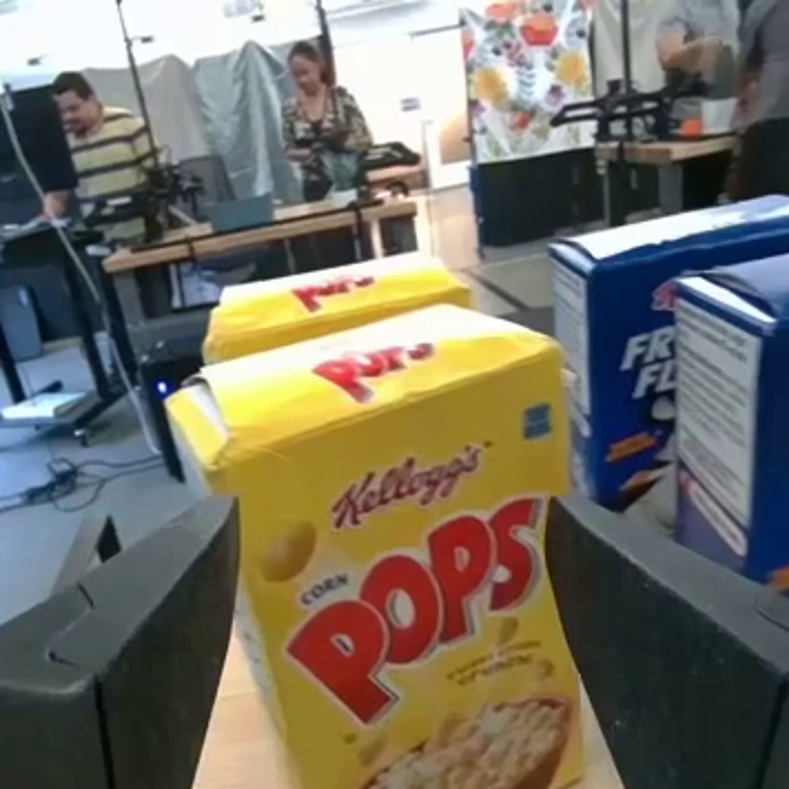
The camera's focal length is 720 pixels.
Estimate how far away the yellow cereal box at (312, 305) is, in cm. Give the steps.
Actual size: about 6.9 cm
Opposite edges: (212, 327), (452, 275)
Size in pixels = sqrt((452 - 212)^2 + (327 - 275)^2) = 246 px
Distance from the camera = focal length * actual size / size in pixels = 720 * 6.9 / 246 = 20.2 cm
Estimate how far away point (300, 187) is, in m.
3.017
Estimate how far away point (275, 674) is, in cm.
14.1
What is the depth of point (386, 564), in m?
0.139
